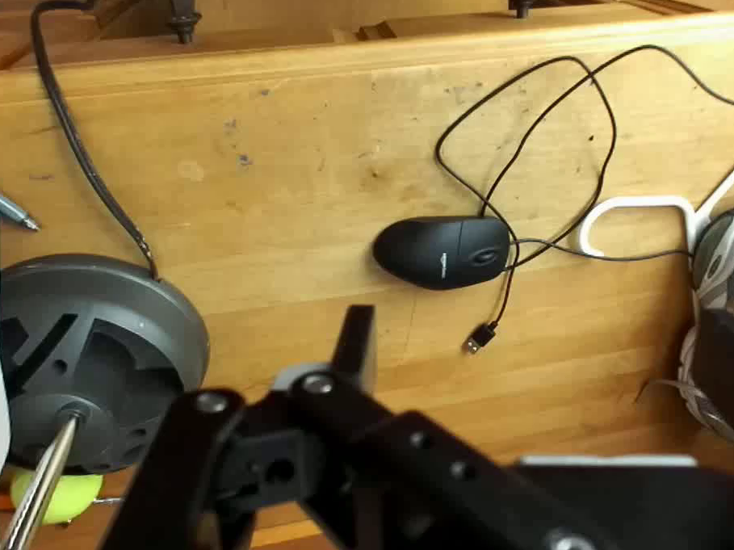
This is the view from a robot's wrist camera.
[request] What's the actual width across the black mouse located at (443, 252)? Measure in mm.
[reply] Probably around 58 mm.
